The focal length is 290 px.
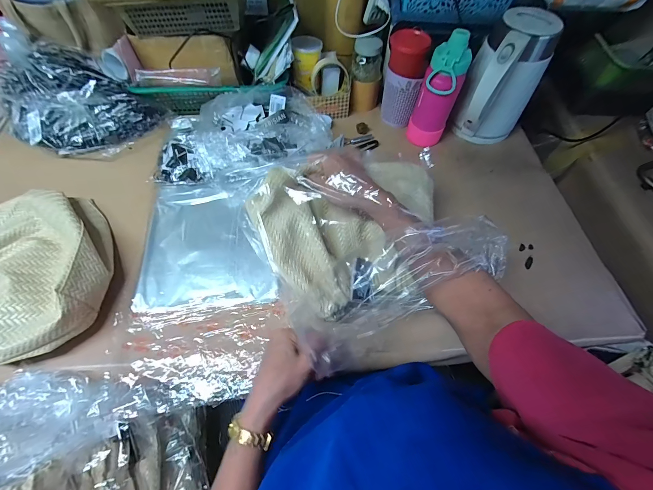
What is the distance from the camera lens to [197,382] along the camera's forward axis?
1.312 feet

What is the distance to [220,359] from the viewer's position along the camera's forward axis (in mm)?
417

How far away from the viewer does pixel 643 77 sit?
0.653 metres

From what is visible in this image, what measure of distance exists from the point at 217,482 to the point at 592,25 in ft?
3.701

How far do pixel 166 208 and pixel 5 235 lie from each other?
0.811ft

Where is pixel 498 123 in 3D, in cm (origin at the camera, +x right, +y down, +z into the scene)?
(37.1, -26.2, 61.8)

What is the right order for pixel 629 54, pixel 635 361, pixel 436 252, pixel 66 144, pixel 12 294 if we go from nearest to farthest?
1. pixel 436 252
2. pixel 12 294
3. pixel 635 361
4. pixel 66 144
5. pixel 629 54

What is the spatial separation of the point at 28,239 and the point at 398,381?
0.616 meters

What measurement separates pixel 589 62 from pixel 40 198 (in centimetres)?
119.4

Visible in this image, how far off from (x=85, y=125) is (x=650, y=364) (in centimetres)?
110.0

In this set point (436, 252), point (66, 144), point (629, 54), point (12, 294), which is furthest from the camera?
point (629, 54)

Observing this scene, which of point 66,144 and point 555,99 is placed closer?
point 66,144

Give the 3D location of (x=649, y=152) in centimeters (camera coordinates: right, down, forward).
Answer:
(75.1, -21.5, 66.6)

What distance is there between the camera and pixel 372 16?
63.0 cm

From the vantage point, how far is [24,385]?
0.355m

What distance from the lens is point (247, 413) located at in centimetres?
31.4

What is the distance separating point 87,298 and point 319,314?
329 millimetres

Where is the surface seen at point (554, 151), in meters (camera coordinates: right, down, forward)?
(0.600, -0.245, 0.753)

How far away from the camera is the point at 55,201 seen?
0.481 m

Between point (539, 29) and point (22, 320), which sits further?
point (539, 29)

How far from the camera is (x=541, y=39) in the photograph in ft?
1.666

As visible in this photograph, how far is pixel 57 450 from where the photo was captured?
0.359 meters

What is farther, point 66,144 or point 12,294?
point 66,144
